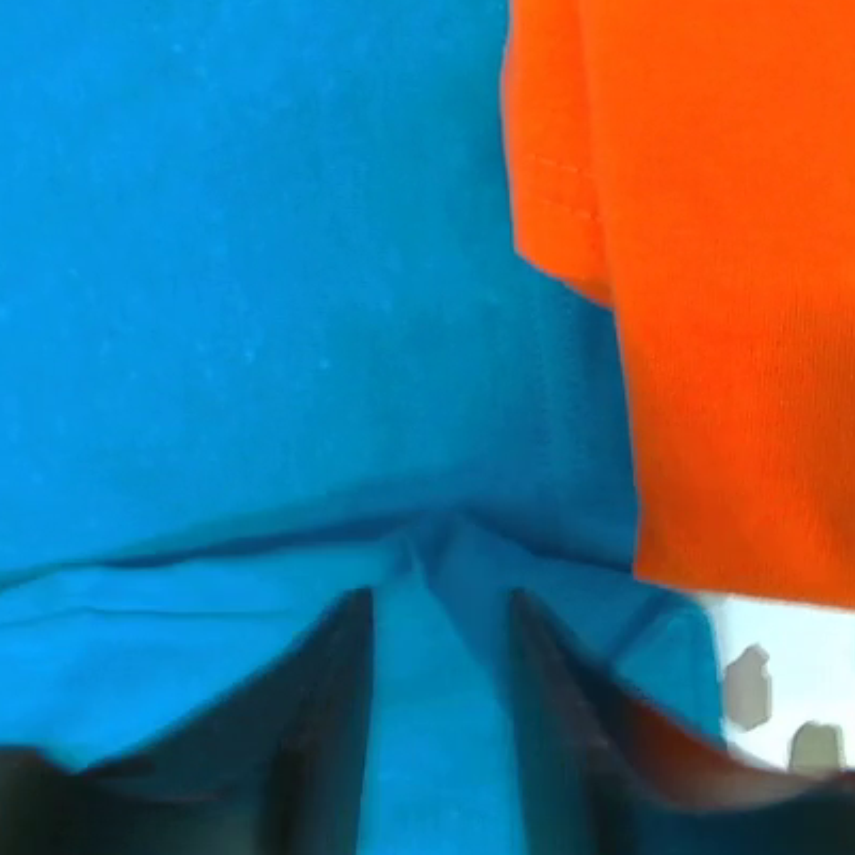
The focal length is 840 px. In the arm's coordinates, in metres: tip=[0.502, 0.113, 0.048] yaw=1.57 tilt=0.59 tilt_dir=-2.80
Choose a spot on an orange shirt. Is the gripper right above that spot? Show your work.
Orange shirt: pixel (828, 197)
Spot straight below the gripper: (467, 555)
Error right in the image ≈ 0.052 m
Error up in the image ≈ 0.067 m
Image right, in the arm's axes = (cos(yaw), sin(yaw)) = (cos(1.57), sin(1.57)) = (0.001, 1.000)
Image up, in the arm's axes = (-sin(yaw), cos(yaw)) = (-1.000, 0.001)
Move = error right * image right + error up * image up = 0.052 * (0.001, 1.000) + 0.067 * (-1.000, 0.001) = (-0.067, 0.052) m
Target = tip + move = (0.502, 0.113) + (-0.067, 0.052) = (0.435, 0.165) m
Distance to move = sqrt((-0.067)^2 + 0.052^2) = 0.085 m
Lined up (within 0.02 m)? 0.085 >= 0.02, so no
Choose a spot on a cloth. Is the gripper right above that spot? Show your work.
Cloth: pixel (156, 340)
Spot straight below the gripper: (467, 555)
Error right in the image ≈ -0.067 m
Error up in the image ≈ 0.042 m
Image right, in the arm's axes = (cos(yaw), sin(yaw)) = (cos(1.57), sin(1.57)) = (0.001, 1.000)
Image up, in the arm's axes = (-sin(yaw), cos(yaw)) = (-1.000, 0.001)
Move = error right * image right + error up * image up = -0.067 * (0.001, 1.000) + 0.042 * (-1.000, 0.001) = (-0.042, -0.067) m
Target = tip + move = (0.502, 0.113) + (-0.042, -0.067) = (0.460, 0.046) m
Distance to move = sqrt((-0.042)^2 + (-0.067)^2) = 0.079 m
Lined up (within 0.02 m)? 0.079 >= 0.02, so no
